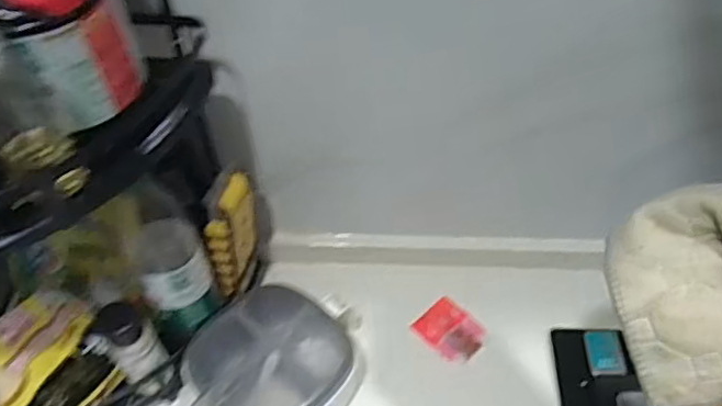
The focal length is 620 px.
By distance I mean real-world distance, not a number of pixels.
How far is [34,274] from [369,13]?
42.8 cm

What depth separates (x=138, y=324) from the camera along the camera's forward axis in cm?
54.9

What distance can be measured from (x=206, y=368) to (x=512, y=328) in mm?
320

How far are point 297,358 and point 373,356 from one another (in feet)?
0.342

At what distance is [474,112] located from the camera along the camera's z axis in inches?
27.02

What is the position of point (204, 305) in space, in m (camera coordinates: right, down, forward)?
(-0.148, 0.098, 0.600)

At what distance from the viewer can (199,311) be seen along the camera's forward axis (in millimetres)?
596

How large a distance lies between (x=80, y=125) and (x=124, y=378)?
257mm

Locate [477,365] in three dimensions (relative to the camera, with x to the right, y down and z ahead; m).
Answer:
(0.122, 0.170, 0.638)

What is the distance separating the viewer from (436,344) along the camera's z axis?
65.6 centimetres

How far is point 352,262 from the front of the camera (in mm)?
718

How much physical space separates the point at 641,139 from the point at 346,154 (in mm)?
312

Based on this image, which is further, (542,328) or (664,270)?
(542,328)

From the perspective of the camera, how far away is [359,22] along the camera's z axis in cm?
65.6

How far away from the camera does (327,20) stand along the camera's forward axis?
65.2 cm

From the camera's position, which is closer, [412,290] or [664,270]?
[664,270]

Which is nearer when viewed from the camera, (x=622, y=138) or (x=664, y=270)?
(x=664, y=270)

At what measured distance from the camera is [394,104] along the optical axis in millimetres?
693

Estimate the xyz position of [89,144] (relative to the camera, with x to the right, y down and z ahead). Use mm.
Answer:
(-179, -38, 426)

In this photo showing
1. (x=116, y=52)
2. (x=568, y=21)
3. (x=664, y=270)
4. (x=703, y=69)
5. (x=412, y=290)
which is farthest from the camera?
(x=412, y=290)

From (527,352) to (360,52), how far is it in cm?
36.4

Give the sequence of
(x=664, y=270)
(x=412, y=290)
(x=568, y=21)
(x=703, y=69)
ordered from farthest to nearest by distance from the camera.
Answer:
(x=412, y=290)
(x=568, y=21)
(x=703, y=69)
(x=664, y=270)

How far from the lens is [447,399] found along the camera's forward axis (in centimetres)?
61.4
